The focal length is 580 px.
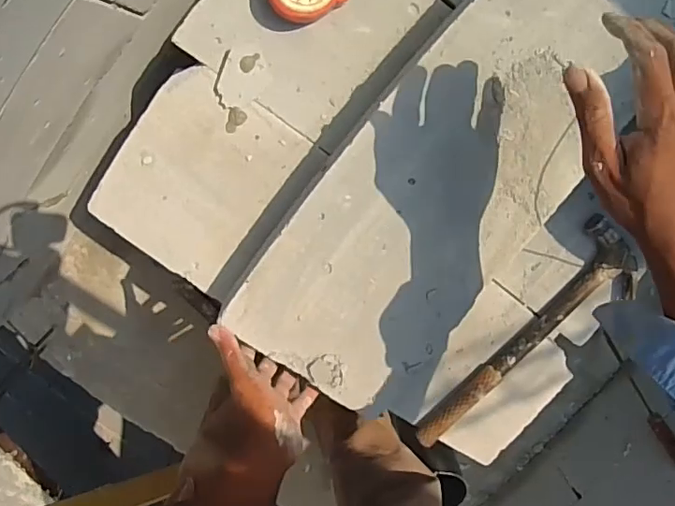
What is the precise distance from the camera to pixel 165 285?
1083 millimetres

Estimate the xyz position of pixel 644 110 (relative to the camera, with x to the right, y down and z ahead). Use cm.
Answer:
(17.5, -8.7, 29.4)

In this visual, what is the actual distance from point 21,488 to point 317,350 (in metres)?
0.92

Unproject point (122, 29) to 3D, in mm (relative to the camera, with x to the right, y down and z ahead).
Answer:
(-231, -236, 545)

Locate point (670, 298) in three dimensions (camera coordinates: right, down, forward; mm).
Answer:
(210, 26, 319)

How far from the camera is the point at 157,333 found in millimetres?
1104

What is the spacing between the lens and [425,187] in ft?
1.74

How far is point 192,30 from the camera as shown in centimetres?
54.8

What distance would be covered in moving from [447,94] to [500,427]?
426 millimetres

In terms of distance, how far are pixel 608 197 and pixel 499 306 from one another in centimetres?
33.6

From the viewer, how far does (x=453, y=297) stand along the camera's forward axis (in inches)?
21.99

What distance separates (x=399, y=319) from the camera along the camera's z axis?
0.57m

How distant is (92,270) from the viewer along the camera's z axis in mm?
1048

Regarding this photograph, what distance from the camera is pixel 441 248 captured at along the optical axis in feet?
1.79

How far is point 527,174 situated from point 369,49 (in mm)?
202

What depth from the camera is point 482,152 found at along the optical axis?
20.51 inches
